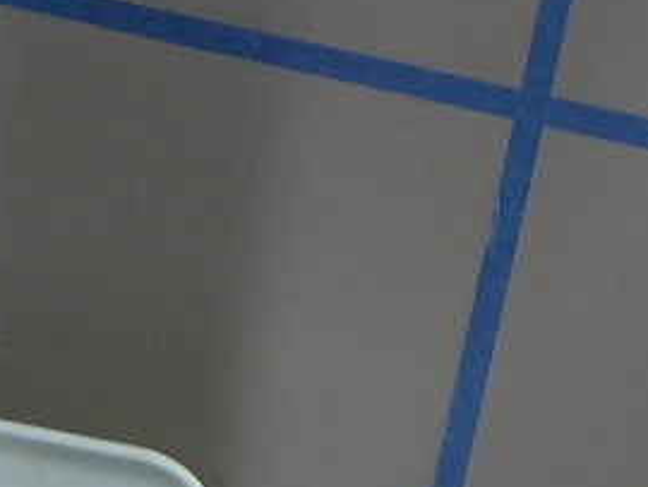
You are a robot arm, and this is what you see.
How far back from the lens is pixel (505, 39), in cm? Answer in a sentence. From the lens, pixel (505, 39) is about 36.2 centimeters away.
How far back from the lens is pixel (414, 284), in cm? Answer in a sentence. From the lens, pixel (414, 284) is about 37.1 centimeters away.
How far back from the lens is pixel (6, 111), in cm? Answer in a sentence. From the lens, pixel (6, 111) is about 36.5 centimeters away.
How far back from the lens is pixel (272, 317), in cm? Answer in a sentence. From the lens, pixel (272, 317) is about 37.2 centimeters away.
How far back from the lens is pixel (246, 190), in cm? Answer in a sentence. From the lens, pixel (246, 190) is about 36.8 centimeters away.
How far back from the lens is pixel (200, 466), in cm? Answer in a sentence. From the lens, pixel (200, 466) is about 37.8 centimeters away.
